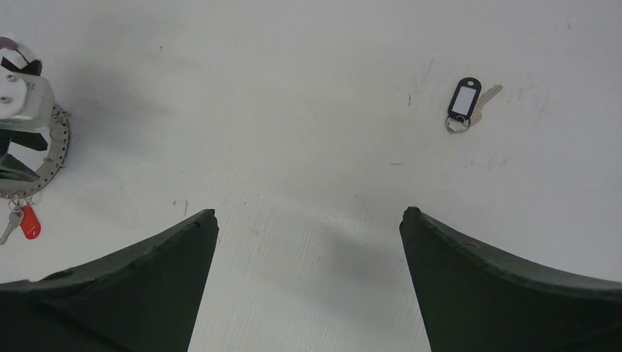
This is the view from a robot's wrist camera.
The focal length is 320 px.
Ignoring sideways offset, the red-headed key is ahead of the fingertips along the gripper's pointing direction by 0.12 m.
